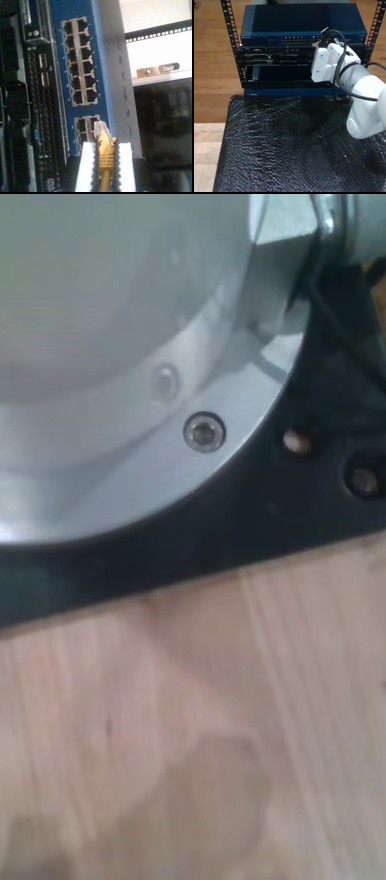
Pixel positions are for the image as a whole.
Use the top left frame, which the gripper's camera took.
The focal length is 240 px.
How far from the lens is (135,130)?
1.306 ft

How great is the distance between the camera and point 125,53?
407 mm

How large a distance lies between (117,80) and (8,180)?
0.536ft

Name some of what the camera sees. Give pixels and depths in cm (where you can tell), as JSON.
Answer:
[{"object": "clear plug", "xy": [99, 128]}, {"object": "switch", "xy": [99, 60], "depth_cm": 24.1}, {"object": "cable", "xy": [105, 153]}]

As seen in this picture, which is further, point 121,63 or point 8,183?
point 121,63

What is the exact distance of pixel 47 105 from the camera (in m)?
0.24

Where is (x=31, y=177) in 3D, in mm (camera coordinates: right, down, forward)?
(-60, 77, 236)

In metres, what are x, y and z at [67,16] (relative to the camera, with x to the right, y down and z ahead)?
(-0.029, -0.080, 0.248)

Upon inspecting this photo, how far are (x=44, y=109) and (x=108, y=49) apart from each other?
100 millimetres

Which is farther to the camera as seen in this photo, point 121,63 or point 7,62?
point 121,63

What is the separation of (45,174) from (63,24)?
149 millimetres

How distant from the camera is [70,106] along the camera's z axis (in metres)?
0.24

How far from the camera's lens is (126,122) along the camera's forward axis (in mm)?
322

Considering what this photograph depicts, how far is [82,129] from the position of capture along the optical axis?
0.24 m

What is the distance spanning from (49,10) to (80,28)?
3.6 cm

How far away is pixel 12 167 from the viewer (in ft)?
0.80

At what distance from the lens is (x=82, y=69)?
0.24 m
